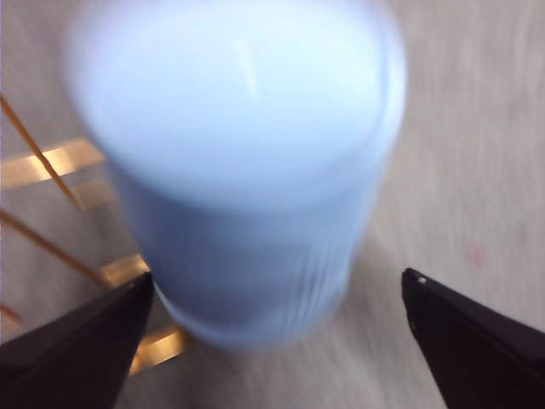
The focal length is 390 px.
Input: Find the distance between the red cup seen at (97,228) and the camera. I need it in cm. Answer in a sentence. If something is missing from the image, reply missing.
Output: missing
Input: Between pixel (404,38) and pixel (186,264), which is at greater depth? Tell me briefly.
Output: Pixel (404,38), I'd say.
